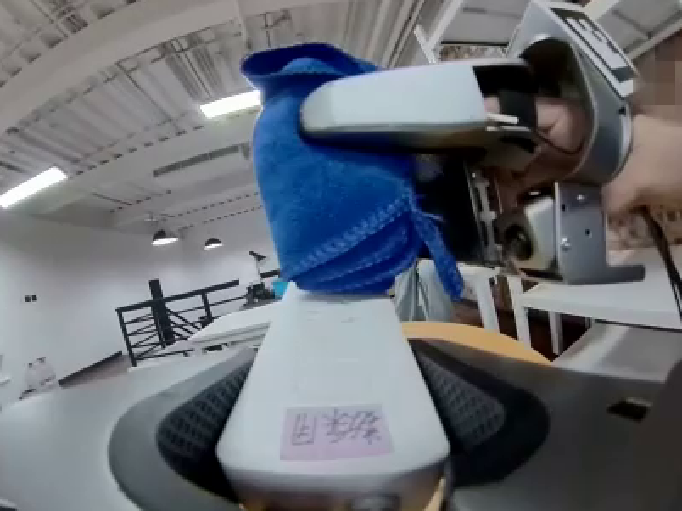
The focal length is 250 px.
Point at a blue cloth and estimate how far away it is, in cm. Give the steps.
Location: (350, 226)
Endpoints: (262, 200), (412, 159)
Apparent size = √((412 - 262)² + (200 - 159)²) = 156 px
Real size ≈ 6.2 cm
Distance from the camera = focal length × real size / apparent size = 250 × 6.2 / 156 = 9.9 cm
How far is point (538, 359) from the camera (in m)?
0.36
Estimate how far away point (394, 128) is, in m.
0.09
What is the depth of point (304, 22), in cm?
183.2
